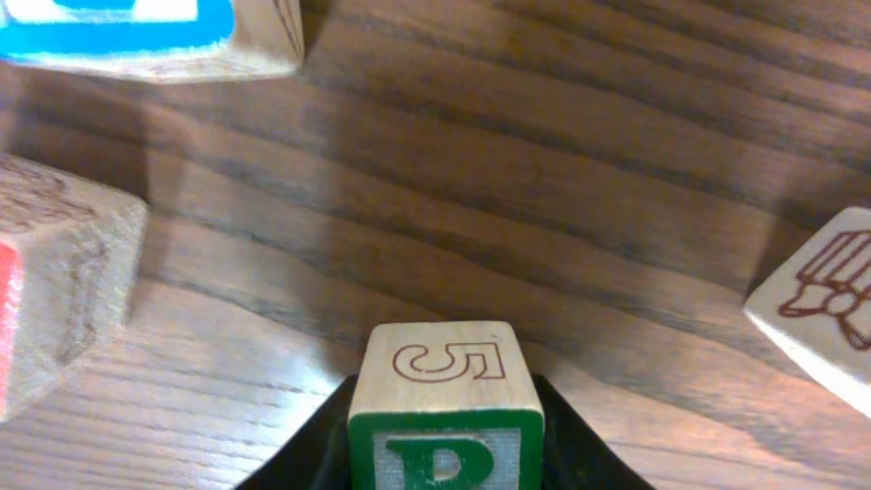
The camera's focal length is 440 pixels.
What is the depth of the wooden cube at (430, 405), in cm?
7.0
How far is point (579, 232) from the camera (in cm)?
9.0
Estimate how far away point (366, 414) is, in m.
0.069
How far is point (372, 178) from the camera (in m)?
0.086
